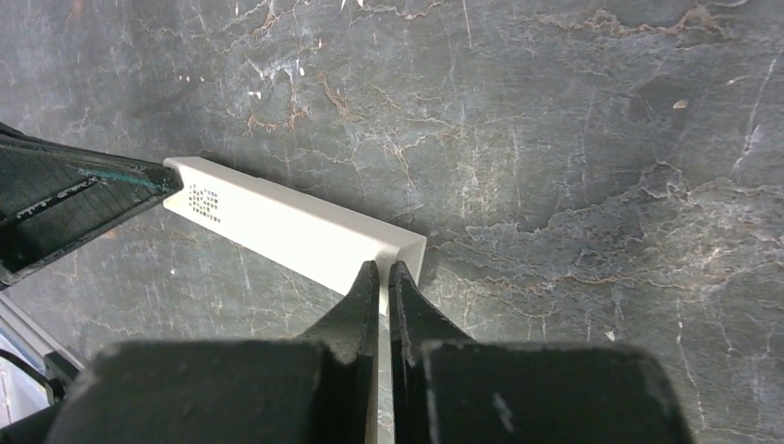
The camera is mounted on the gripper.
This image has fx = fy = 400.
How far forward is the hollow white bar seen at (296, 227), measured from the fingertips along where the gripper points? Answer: 0.9 inches more.
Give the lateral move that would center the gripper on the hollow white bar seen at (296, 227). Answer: Best guess: 1.5 inches left.
